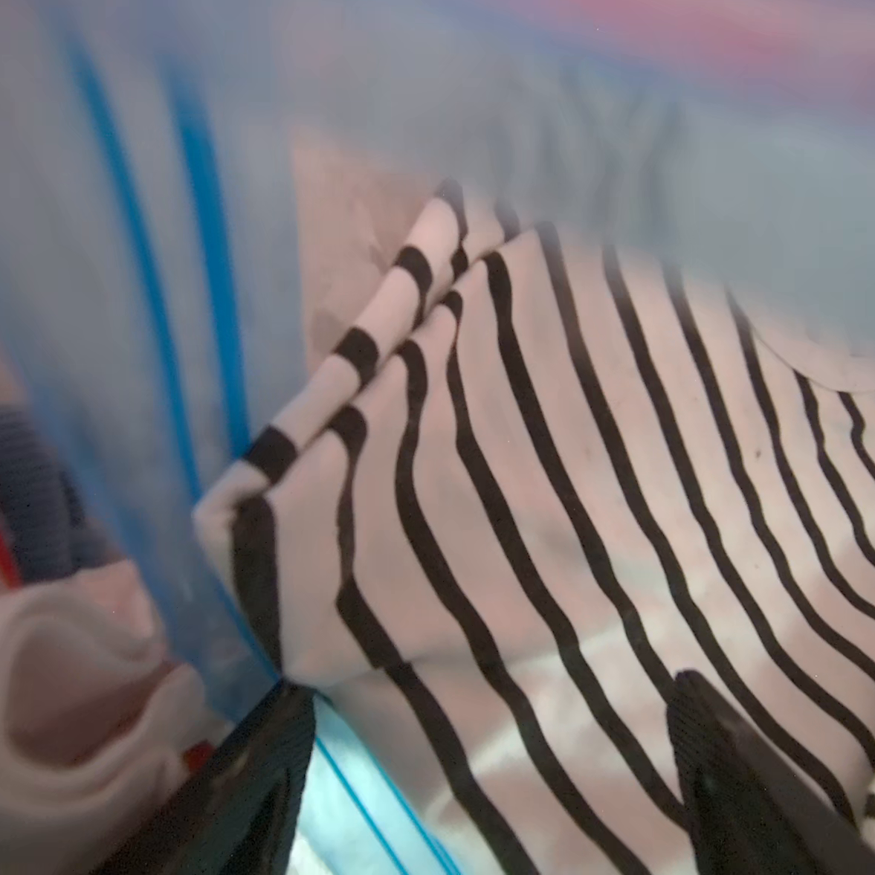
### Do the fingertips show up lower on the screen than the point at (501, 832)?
no

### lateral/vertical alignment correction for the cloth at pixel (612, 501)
3.6 cm to the right and 0.5 cm up

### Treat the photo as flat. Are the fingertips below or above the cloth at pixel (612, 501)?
below

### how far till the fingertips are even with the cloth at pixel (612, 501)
5.5 cm

